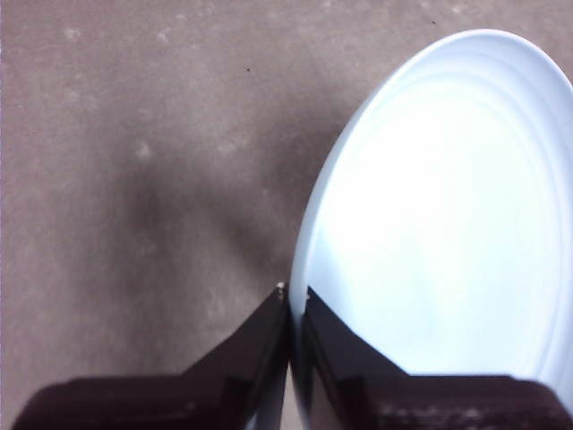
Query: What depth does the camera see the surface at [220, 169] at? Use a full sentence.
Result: From where the picture was taken, the surface at [220, 169] is about 0.362 meters away.
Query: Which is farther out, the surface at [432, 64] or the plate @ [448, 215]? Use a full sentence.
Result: Given the surface at [432, 64] and the plate @ [448, 215], the farther one from the lens is the plate @ [448, 215].
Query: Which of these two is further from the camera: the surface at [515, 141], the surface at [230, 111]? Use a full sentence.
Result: Of the surface at [515, 141] and the surface at [230, 111], the one sitting further away is the surface at [230, 111].
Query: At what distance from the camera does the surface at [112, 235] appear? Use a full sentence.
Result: Along the camera's viewing axis, the surface at [112, 235] is 0.327 meters out.
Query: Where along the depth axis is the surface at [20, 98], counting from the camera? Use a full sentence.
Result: Measured from the camera, the surface at [20, 98] is 0.357 meters away.
